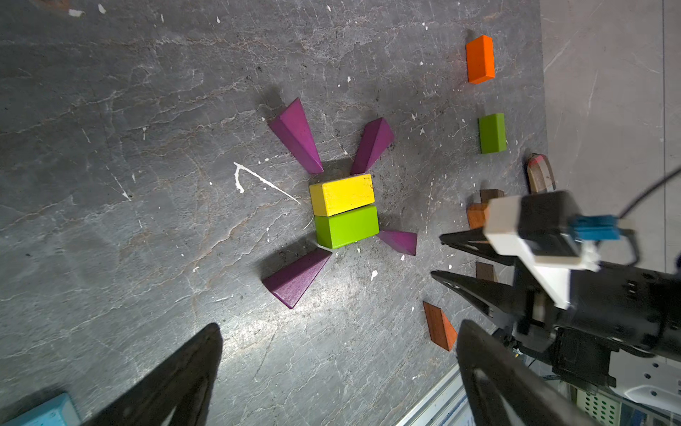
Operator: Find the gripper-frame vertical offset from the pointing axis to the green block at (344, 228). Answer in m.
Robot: 0.035 meters down
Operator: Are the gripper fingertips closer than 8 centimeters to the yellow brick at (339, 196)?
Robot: no
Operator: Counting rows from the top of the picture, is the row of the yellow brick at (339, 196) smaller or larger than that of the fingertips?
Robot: smaller
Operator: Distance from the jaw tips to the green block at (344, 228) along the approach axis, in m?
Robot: roughly 0.132 meters
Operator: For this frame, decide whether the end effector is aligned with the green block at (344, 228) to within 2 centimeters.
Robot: no
